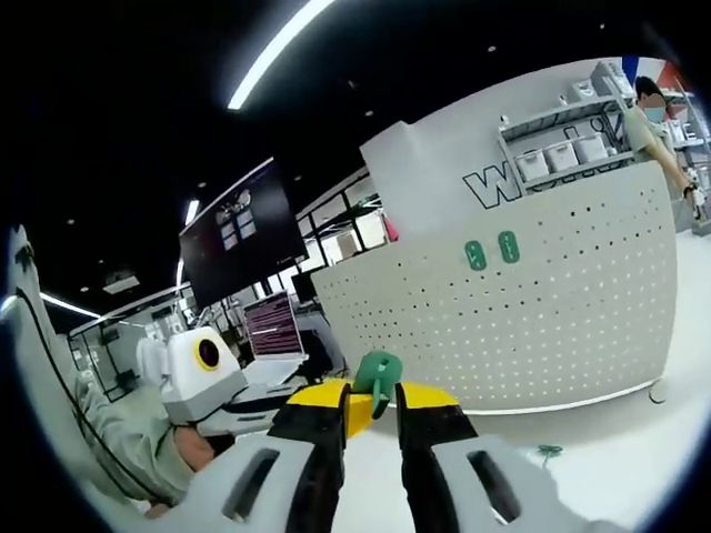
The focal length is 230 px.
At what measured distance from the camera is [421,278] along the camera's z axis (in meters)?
0.372

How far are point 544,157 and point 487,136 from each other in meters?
0.880

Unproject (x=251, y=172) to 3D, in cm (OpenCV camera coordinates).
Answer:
(-37.7, -32.4, 64.0)

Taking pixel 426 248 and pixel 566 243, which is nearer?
pixel 566 243

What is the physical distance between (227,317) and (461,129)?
4868 millimetres

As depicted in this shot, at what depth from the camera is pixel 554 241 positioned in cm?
23.4

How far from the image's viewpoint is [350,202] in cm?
417.2

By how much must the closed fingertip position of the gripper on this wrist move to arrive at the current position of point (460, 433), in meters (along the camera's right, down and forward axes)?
(0.019, -0.002, -0.067)

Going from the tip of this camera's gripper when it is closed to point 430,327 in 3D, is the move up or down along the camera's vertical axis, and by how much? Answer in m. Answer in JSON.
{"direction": "down", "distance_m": 0.037}

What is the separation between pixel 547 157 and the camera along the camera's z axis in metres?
1.438

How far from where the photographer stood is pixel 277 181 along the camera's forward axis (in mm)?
632

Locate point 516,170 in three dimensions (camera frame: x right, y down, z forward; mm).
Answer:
(1256, -878, 1584)

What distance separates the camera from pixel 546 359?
273mm

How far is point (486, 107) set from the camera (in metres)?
1.986

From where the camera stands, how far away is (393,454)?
0.349 meters

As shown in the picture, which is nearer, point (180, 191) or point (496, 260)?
point (496, 260)

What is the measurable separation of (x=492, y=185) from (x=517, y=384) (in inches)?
100.92

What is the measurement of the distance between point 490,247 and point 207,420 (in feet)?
1.182

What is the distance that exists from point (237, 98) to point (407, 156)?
2.050 metres

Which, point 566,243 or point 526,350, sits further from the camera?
point 526,350

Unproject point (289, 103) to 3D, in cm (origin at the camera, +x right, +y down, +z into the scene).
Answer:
(-83.5, -178.1, 189.6)

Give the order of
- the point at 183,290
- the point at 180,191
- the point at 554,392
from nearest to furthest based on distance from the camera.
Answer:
the point at 554,392 → the point at 180,191 → the point at 183,290

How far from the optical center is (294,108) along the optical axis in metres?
2.001

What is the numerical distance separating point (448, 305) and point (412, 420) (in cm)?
30.4

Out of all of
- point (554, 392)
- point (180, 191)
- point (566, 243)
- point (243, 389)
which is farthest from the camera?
point (180, 191)

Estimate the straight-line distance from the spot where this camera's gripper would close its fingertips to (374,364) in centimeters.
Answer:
0.8

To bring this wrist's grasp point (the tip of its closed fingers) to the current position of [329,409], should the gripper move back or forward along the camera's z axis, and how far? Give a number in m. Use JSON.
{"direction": "back", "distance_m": 0.057}
